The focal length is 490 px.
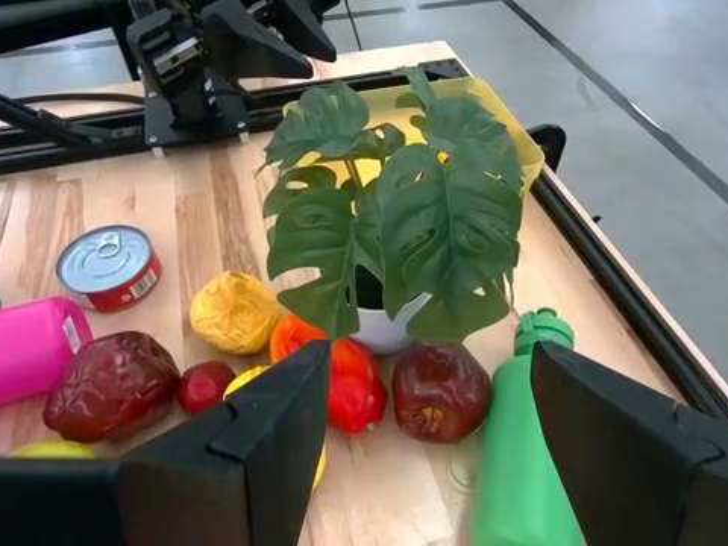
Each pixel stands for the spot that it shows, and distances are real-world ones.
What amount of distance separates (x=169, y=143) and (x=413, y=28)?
8.423 ft

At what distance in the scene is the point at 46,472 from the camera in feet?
0.121

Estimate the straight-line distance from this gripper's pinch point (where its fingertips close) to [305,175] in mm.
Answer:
213

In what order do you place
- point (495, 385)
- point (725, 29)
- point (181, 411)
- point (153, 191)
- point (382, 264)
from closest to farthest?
1. point (382, 264)
2. point (495, 385)
3. point (181, 411)
4. point (153, 191)
5. point (725, 29)

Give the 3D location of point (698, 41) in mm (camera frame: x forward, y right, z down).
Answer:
(2653, 1858, -1286)

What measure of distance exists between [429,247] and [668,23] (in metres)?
3.406

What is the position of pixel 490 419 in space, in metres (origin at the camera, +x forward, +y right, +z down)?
(0.357, 0.093, 0.107)

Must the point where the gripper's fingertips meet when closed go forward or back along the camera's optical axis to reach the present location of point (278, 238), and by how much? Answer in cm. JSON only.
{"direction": "forward", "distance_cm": 17.7}

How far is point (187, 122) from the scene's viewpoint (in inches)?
24.78

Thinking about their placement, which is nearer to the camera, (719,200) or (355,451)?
(355,451)

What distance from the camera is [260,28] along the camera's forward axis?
0.357 meters

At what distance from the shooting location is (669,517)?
6.0 centimetres

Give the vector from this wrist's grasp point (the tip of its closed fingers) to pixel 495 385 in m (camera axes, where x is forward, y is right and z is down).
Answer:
(0.262, 0.084, 0.067)

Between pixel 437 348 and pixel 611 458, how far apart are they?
0.991 feet

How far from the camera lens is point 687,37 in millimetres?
2693

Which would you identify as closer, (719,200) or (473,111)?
(473,111)

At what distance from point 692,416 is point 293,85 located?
0.716 meters

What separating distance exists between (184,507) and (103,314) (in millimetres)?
482

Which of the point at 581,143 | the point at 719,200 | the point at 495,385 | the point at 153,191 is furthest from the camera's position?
the point at 581,143

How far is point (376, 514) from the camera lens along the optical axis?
1.167 feet

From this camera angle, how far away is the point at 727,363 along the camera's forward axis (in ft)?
4.543

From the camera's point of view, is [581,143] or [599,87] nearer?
[581,143]

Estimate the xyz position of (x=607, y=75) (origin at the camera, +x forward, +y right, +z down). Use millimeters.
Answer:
(2436, 1229, -999)

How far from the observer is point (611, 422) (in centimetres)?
7.2

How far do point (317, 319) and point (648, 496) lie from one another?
24.5cm

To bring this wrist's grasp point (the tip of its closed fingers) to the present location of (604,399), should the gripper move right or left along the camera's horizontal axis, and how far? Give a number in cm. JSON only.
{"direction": "right", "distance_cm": 2.1}

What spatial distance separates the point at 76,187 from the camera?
1.949ft
